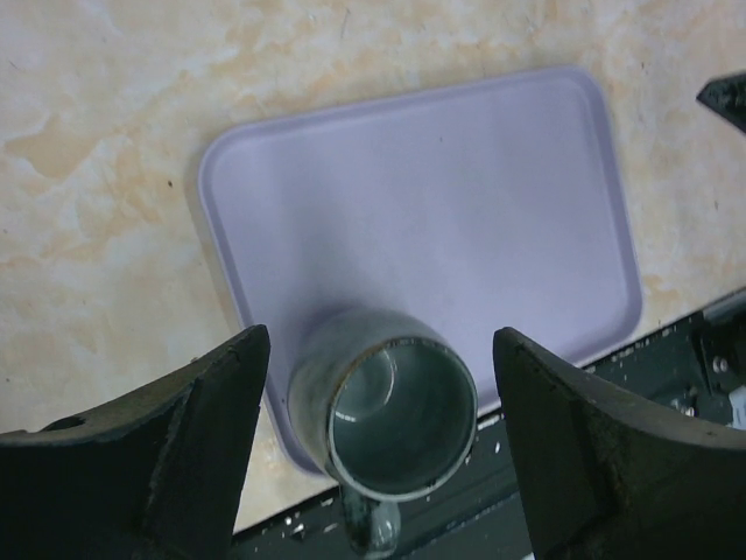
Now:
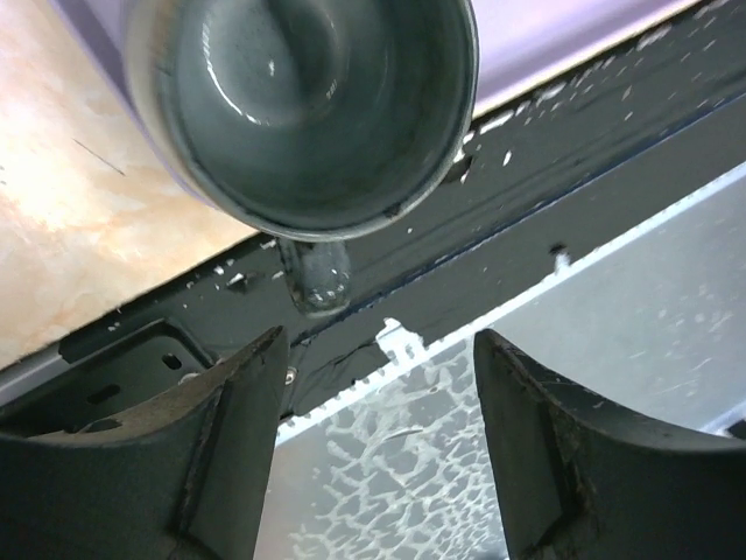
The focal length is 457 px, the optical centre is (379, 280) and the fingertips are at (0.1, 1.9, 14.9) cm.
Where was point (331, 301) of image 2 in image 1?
[385, 546]
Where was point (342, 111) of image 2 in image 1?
[392, 414]
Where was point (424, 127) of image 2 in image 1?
[450, 433]
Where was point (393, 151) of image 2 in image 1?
[426, 443]
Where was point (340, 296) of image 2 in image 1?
[392, 543]
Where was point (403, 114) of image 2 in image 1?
[432, 421]
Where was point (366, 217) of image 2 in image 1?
[414, 486]
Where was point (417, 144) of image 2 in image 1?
[443, 441]
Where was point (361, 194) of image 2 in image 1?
[407, 470]
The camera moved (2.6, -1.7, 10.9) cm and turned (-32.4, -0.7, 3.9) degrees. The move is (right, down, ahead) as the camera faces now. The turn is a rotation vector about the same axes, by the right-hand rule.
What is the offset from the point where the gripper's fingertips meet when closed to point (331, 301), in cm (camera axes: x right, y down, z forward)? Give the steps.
Match in image 1: (385, 546)
Lens distortion: small
Without the rotation = (385, 546) rotated by (32.4, 0.7, -3.9) degrees = (397, 262)
Disparity in x = 397 - 331 = 66 px
Pixels from centre = 397 - 379 = 18 px
Depth = (focal length * move right - pixels from centre * move ahead) / disparity = (457 * 2.6 - 18 * 10.9) / 66 = (1188.2 - 196.2) / 66 = 992 / 66 = 15.0 cm
Right of the camera = (x - centre x) * depth / focal length = (331 - 379) * 15.0 / 457 = -1.6 cm
Down from the camera = (y - centre y) * depth / focal length = (301 - 280) * 15.0 / 457 = 0.7 cm
Offset = (right, down, depth) - fingertips = (-1.6, 0.7, 15.0) - (0.1, 1.9, 14.9) = (-1.7, -1.2, 0.1) cm
Between the fingers? maybe
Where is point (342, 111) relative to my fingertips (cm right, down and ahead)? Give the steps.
Match in image 1: (392, 414)
Lens distortion: small
Without the rotation = (392, 414) rotated by (32.4, 0.7, -3.9) degrees = (398, 147)
Disparity in x = 398 - 342 = 56 px
Pixels from centre = 398 - 379 = 19 px
Depth = (focal length * move right - pixels from centre * move ahead) / disparity = (457 * 2.6 - 19 * 10.9) / 56 = (1188.2 - 207.1) / 56 = 981.1 / 56 = 17.5 cm
Right of the camera = (x - centre x) * depth / focal length = (342 - 379) * 17.5 / 457 = -1.4 cm
Down from the camera = (y - centre y) * depth / focal length = (111 - 280) * 17.5 / 457 = -6.5 cm
Offset = (right, down, depth) - fingertips = (-1.4, -6.5, 17.5) - (0.1, 1.9, 14.9) = (-1.5, -8.4, 2.6) cm
Between the fingers? no
